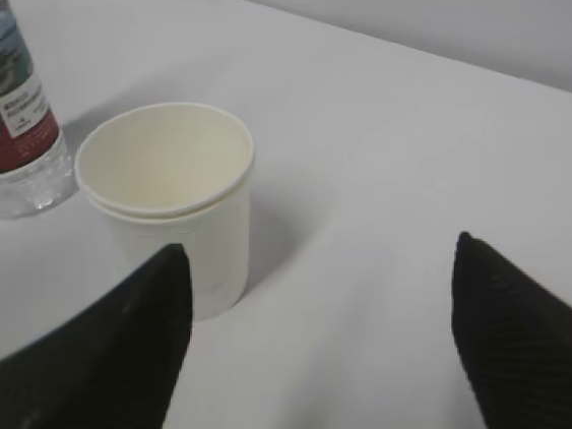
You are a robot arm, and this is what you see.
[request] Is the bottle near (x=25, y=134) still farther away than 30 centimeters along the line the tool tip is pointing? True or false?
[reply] false
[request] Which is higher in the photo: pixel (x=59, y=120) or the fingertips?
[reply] pixel (x=59, y=120)
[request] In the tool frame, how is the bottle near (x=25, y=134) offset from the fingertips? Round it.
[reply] left by 16 centimeters / down by 2 centimeters / forward by 16 centimeters
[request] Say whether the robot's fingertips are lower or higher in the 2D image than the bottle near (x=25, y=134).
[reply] lower
